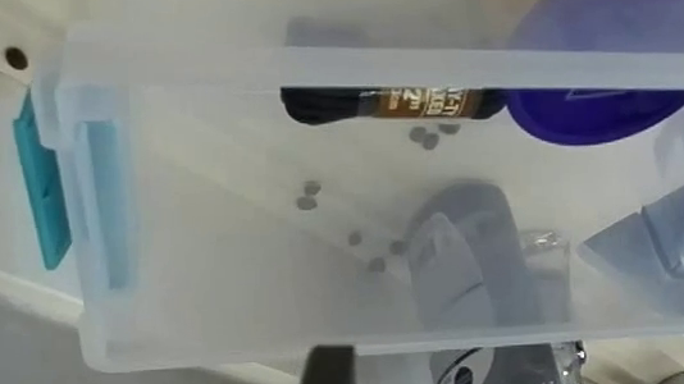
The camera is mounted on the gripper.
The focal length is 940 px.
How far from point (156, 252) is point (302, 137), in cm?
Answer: 10.1 cm
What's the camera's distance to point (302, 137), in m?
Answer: 0.484 m
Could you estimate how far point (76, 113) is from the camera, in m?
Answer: 0.263 m
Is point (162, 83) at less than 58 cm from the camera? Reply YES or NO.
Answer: YES
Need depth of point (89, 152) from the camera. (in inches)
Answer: 10.9 in
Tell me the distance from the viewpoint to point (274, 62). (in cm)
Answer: 26.6 cm
